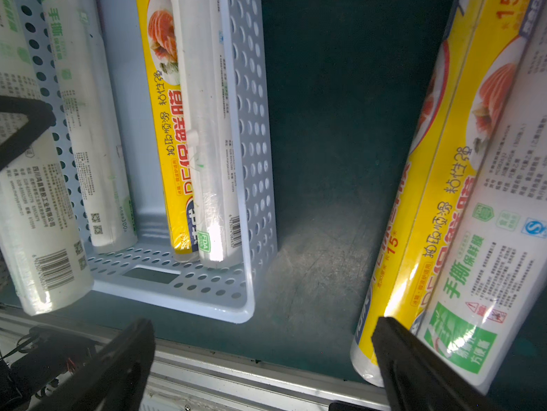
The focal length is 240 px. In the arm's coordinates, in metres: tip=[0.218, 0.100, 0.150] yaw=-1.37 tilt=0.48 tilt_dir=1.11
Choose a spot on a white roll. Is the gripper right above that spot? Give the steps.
White roll: at (72, 18)
Spot straight below the gripper: (319, 233)
Gap right in the image ≈ -0.240 m
Gap up in the image ≈ 0.193 m
Image right, in the arm's axes = (cos(yaw), sin(yaw)) = (cos(-1.37), sin(-1.37)) = (0.199, -0.980)
Image up, in the arm's axes = (-sin(yaw), cos(yaw)) = (0.980, 0.199)
Move = gap right · image right + gap up · image up = -0.240 · (0.199, -0.980) + 0.193 · (0.980, 0.199) = (0.141, 0.274) m
Goal = tip + move = (0.218, 0.100) + (0.141, 0.274) = (0.359, 0.374) m
Length of the move = √(0.141² + 0.274²) = 0.308 m
Lined up (within 0.02 m)? 0.308 ≥ 0.02, so no
